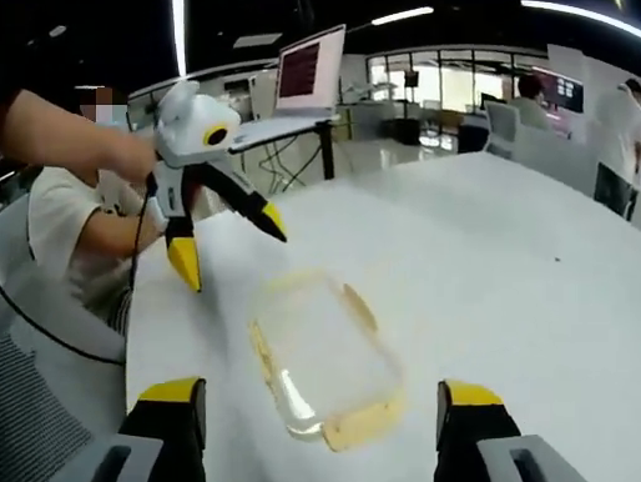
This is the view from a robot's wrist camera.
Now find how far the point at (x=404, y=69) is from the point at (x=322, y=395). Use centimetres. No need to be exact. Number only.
596

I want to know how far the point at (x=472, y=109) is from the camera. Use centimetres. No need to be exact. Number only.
397

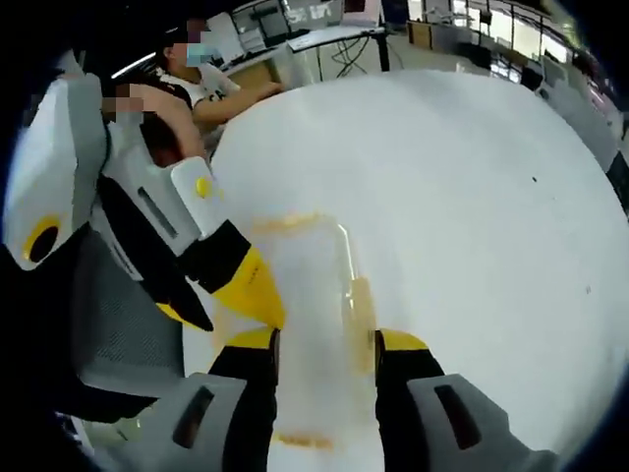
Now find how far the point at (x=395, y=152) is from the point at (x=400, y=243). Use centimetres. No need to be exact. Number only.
15

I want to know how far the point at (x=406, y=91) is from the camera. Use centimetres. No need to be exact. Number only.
37

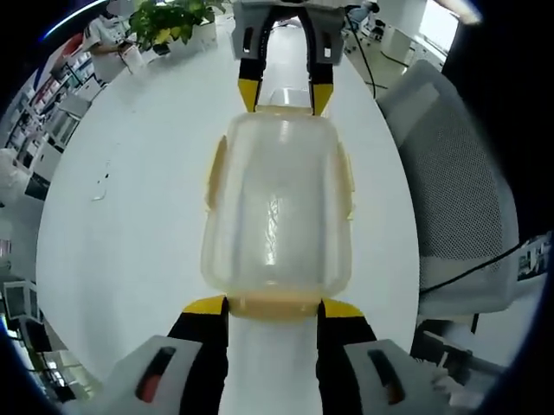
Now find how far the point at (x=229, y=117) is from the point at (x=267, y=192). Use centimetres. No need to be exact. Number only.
20

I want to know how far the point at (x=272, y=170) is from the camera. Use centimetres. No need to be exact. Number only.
19

